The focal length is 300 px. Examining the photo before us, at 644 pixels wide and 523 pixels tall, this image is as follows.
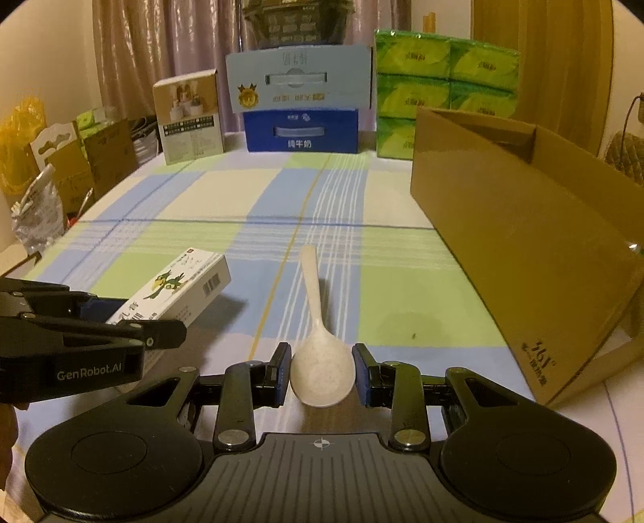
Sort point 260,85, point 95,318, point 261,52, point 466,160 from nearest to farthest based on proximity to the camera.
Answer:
point 95,318 < point 466,160 < point 261,52 < point 260,85

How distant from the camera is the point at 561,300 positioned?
0.451ft

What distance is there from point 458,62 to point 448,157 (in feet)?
0.924

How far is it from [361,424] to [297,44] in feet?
1.868

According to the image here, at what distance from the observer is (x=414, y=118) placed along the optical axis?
0.453 metres

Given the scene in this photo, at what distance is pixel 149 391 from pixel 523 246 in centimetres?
22.0

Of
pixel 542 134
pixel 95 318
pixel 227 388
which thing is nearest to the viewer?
pixel 227 388

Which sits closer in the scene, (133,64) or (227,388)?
(227,388)

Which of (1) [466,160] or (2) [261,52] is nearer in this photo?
(1) [466,160]

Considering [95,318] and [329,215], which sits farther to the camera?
[329,215]

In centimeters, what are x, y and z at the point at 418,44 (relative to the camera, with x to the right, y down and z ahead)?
(16.2, -38.6, 36.7)

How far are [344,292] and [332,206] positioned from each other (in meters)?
0.159

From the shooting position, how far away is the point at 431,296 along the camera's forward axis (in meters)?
0.250

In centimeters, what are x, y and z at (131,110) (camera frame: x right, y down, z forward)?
(-116.5, -103.9, 137.0)

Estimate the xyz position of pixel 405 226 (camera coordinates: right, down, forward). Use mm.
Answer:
(99, -61, 339)

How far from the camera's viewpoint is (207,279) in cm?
20.9

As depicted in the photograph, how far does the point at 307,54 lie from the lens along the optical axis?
1.374 feet

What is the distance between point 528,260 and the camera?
0.553ft

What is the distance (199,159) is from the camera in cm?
55.7

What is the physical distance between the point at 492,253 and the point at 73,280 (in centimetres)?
44.8

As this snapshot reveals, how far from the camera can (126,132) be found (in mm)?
1075

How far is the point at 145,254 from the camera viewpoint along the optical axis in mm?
311

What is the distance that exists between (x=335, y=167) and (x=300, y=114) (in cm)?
13.5
